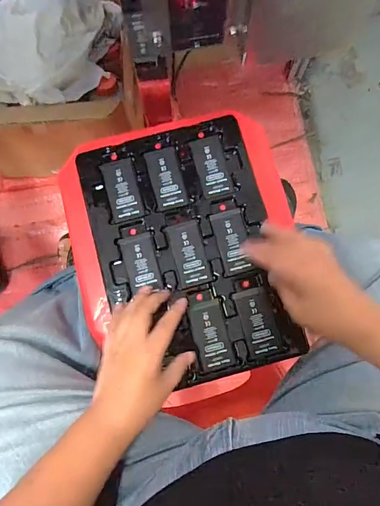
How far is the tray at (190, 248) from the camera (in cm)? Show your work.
Endpoints: (166, 123), (218, 379)
Real size ≈ 34.4 cm
Size in the image = √((218 - 166)² + (379 - 123)²) = 261 px
Focal length ≈ 370 px
Distance from the camera = focal length · real size / size in the image = 370 · 34.4 / 261 = 48.8 cm
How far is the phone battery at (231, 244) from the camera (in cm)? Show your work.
Endpoints: (224, 211), (241, 273)
Real size ≈ 8.5 cm
Size in the image = √((241 - 224)² + (273 - 211)²) = 64 px
Distance from the camera = focal length · real size / size in the image = 370 · 8.5 / 64 = 49.1 cm
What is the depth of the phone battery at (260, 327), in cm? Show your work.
Endpoints: (248, 289), (268, 355)
Real size ≈ 8.8 cm
Size in the image = √((268 - 248)² + (355 - 289)²) = 69 px
Distance from the camera = focal length · real size / size in the image = 370 · 8.8 / 69 = 47.2 cm
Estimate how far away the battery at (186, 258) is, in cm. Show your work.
Endpoints: (180, 223), (197, 285)
Real size ≈ 8.6 cm
Size in the image = √((197 - 180)² + (285 - 223)²) = 64 px
Distance from the camera = focal length · real size / size in the image = 370 · 8.6 / 64 = 49.7 cm
